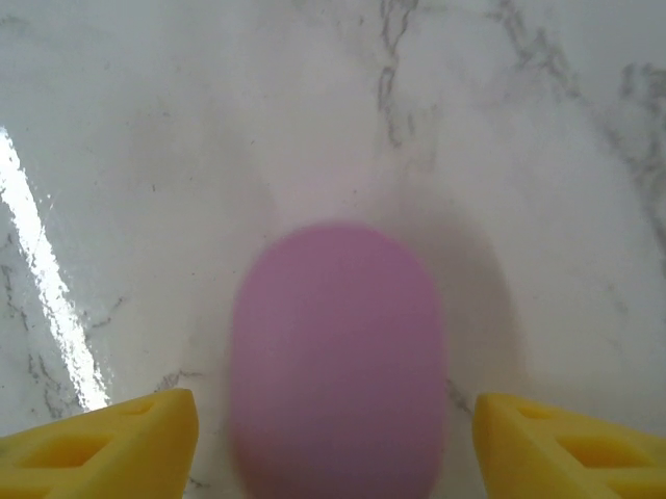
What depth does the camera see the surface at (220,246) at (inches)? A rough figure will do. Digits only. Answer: 4
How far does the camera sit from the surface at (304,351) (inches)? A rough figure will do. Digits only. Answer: 4
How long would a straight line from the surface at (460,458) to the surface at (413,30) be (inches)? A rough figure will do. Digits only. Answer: 4
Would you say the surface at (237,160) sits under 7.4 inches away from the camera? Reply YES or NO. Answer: YES
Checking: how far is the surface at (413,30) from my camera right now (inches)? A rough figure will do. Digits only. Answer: 4
